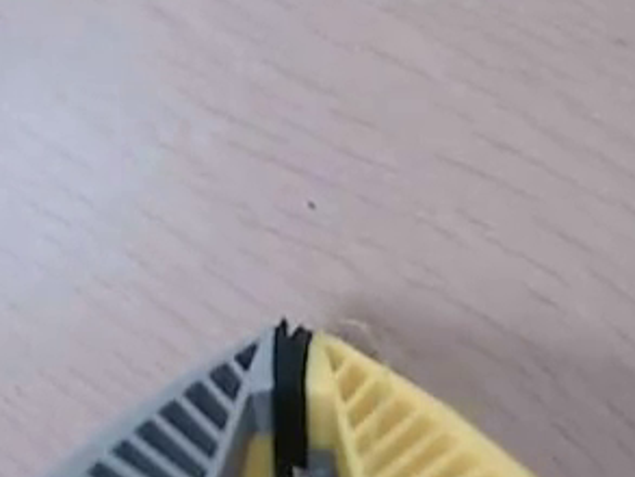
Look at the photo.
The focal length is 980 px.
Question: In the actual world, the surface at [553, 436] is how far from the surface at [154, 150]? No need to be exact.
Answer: 0.06 m.

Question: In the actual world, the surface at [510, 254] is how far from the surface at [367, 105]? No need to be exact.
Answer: 0.03 m.

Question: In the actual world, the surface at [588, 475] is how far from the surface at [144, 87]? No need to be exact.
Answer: 0.08 m.

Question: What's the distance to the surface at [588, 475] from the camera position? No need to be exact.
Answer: 0.13 m.

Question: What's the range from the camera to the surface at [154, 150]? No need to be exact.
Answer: 0.13 m.

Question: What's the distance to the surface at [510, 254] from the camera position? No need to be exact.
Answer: 0.13 m.

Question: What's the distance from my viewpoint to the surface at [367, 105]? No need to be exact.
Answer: 0.13 m.

